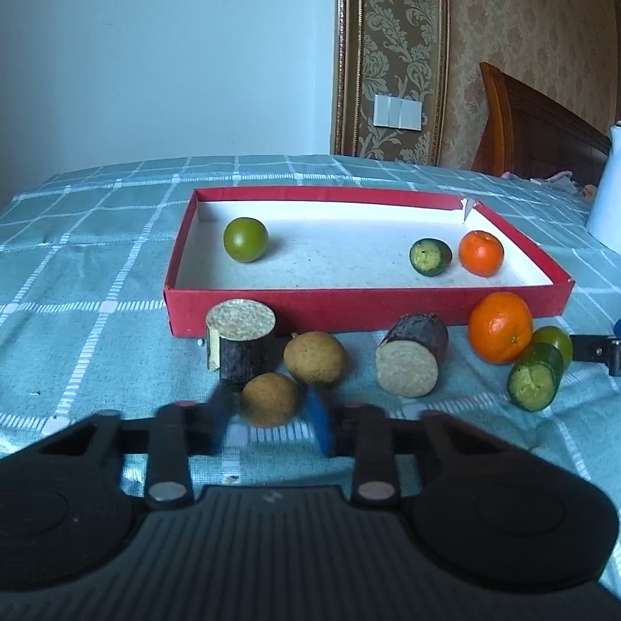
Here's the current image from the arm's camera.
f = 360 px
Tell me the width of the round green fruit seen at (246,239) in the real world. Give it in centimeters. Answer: 3.4 cm
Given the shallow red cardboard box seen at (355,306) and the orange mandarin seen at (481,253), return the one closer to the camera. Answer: The shallow red cardboard box
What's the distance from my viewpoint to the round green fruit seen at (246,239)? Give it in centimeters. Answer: 25.6 cm
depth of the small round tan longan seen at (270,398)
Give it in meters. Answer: 0.146 m
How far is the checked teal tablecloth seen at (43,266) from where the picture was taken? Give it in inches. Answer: 10.8 in
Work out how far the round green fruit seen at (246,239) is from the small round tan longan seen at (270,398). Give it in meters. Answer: 0.140 m
